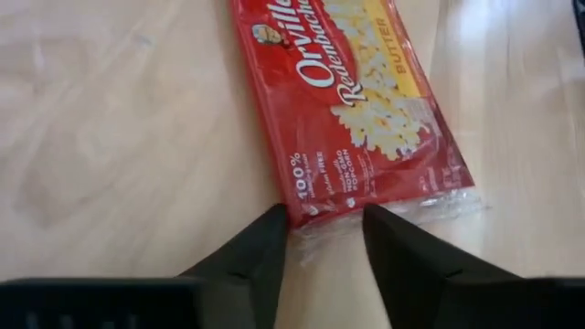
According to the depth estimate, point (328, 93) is thirteen centimetres from the camera.
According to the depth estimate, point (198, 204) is ten centimetres from the camera.
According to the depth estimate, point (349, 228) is twelve centimetres from the camera.
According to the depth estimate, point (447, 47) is eighteen centimetres from the camera.
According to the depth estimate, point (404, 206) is thirteen centimetres from the camera.
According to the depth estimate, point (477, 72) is nineteen centimetres from the camera.
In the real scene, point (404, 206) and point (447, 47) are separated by twelve centimetres, point to point.
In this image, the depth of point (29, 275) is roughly eight centimetres.
